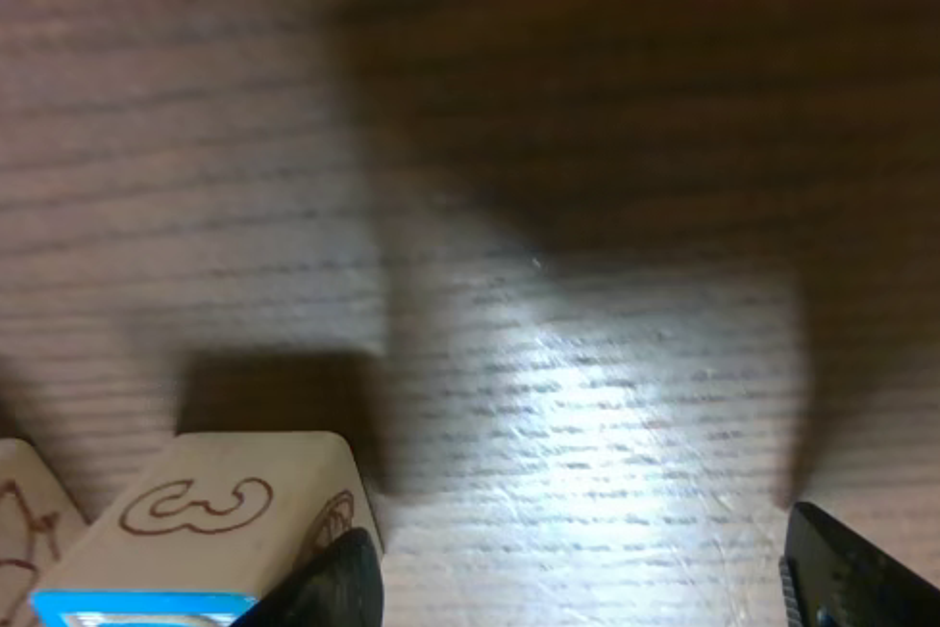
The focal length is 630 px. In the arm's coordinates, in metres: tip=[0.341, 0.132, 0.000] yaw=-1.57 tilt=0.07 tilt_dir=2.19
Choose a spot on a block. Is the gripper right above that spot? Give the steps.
Block: pixel (247, 499)
Where the gripper would land: (565, 519)
Gap right in the image: about -0.043 m
Gap up in the image: about 0.017 m
Image right, in the arm's axes = (cos(yaw), sin(yaw)) = (cos(-1.57), sin(-1.57)) = (0.001, -1.000)
Image up, in the arm's axes = (-sin(yaw), cos(yaw)) = (1.000, 0.001)
Move = gap right * image right + gap up * image up = -0.043 * (0.001, -1.000) + 0.017 * (1.000, 0.001) = (0.017, 0.043) m
New position = tip + move = (0.341, 0.132) + (0.017, 0.043) = (0.358, 0.175) m
Distance to move = sqrt(0.017^2 + 0.043^2) = 0.046 m
Lined up (within 0.02 m)? 0.046 >= 0.02, so no
